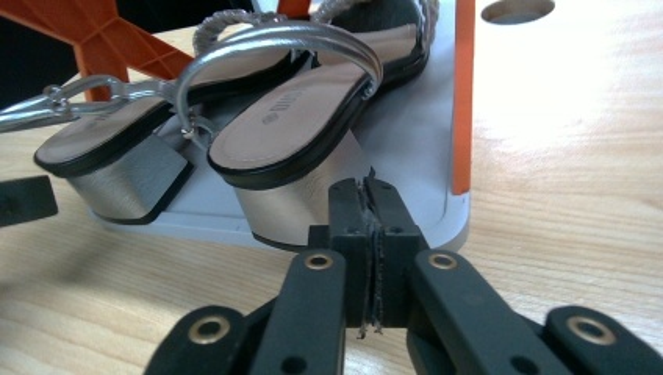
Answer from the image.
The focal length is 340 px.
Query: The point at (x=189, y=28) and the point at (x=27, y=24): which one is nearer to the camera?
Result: The point at (x=27, y=24).
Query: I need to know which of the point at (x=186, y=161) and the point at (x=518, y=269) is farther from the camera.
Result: The point at (x=186, y=161).
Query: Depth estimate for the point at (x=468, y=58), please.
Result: Approx. 5.3 inches.
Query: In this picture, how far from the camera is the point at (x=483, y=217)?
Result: Approx. 5.9 inches.
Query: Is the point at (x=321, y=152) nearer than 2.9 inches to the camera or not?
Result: No.
